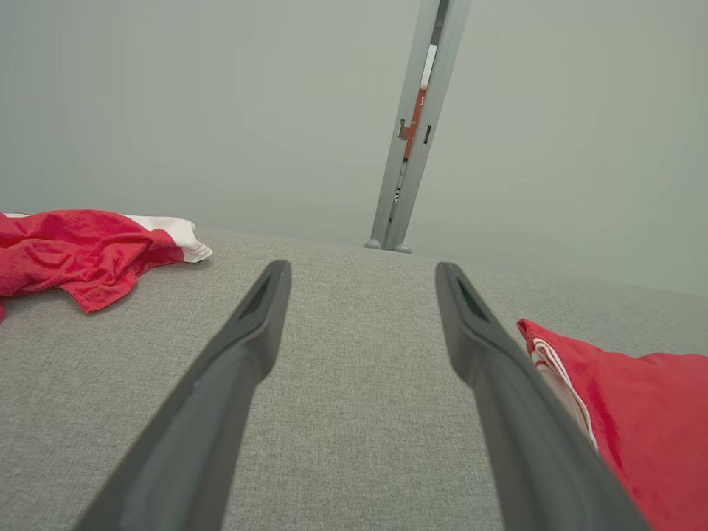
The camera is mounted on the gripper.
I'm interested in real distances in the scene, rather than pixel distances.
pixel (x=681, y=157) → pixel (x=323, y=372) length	943 millimetres.
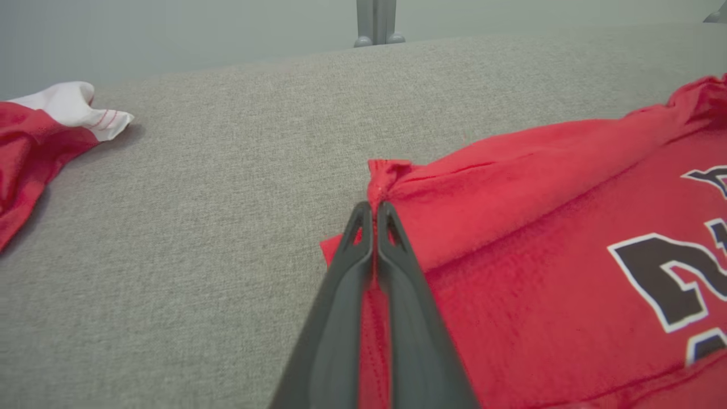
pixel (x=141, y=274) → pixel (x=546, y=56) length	351 millimetres.
